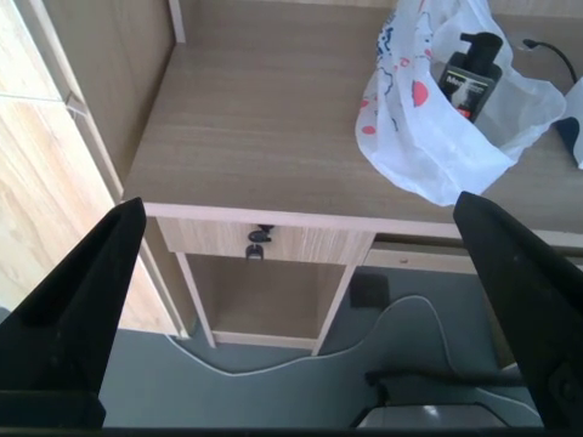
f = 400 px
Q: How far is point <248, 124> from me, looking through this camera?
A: 55.1 centimeters
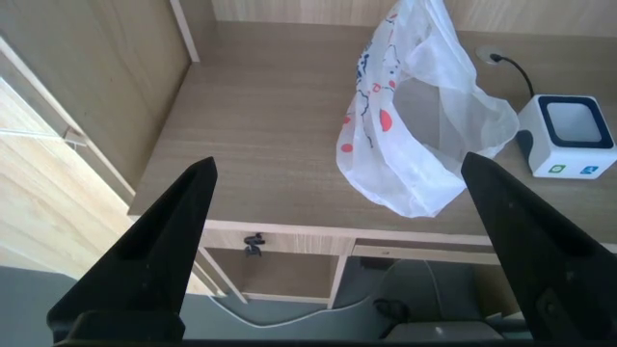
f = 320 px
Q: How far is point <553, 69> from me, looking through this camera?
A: 60.5 centimeters
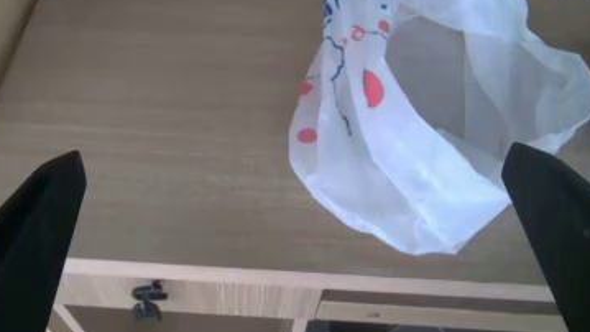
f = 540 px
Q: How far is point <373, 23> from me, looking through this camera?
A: 40.8 centimeters
